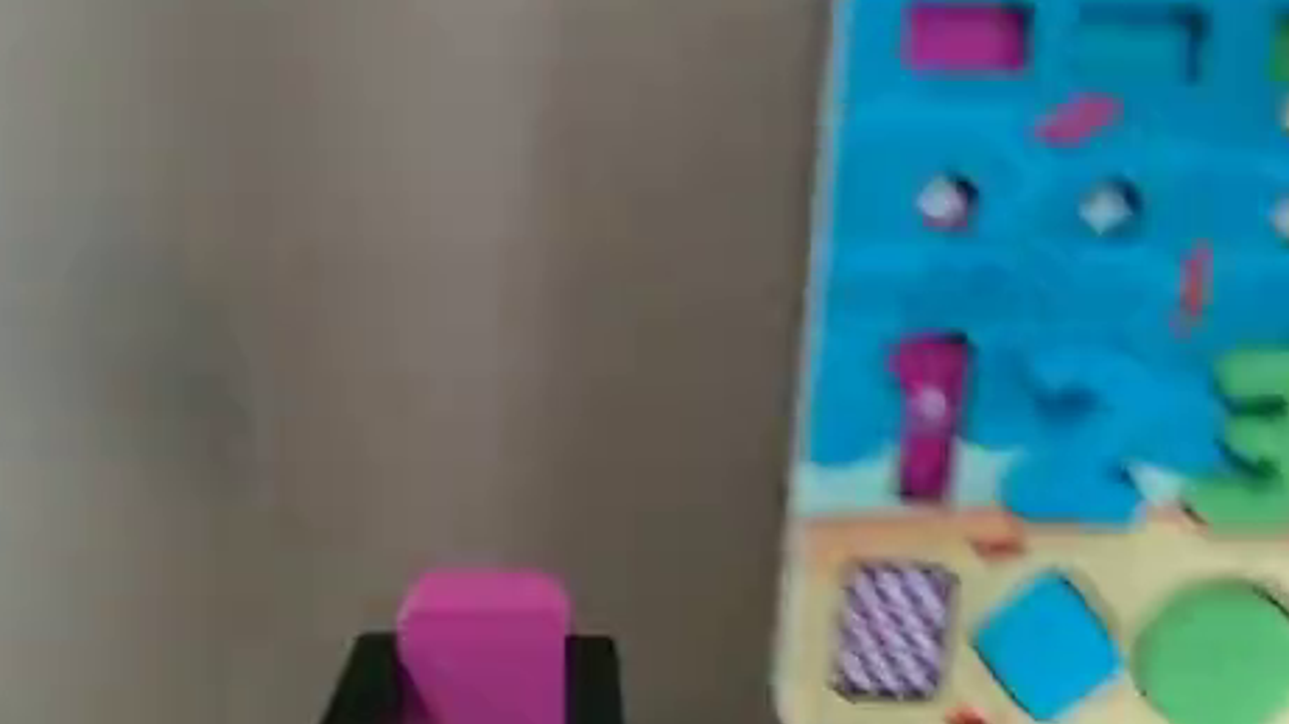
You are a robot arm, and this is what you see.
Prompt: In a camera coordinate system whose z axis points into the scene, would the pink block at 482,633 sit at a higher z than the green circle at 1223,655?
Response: no

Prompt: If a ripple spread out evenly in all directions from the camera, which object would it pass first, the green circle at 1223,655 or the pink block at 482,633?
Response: the pink block

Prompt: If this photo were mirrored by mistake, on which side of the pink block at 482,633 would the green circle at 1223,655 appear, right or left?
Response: left

